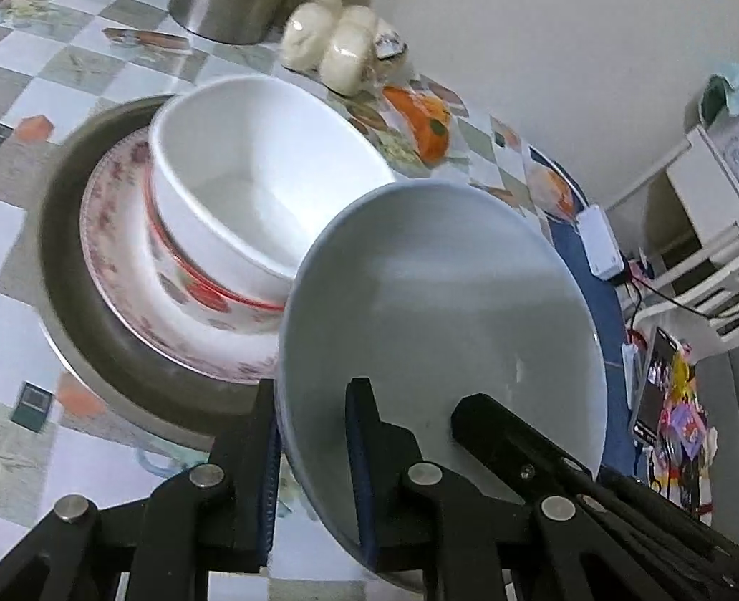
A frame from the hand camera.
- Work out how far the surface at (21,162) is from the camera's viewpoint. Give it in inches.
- I'd estimate 8.8 in.
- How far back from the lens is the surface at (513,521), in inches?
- Its depth is about 2.9 in.
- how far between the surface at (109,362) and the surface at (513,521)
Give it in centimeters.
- I get 16.8 cm.
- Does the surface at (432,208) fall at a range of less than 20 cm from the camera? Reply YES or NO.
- YES
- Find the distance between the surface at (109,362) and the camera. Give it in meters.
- Looks like 0.165 m.
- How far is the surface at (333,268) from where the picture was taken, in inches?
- I'd say 5.0 in.
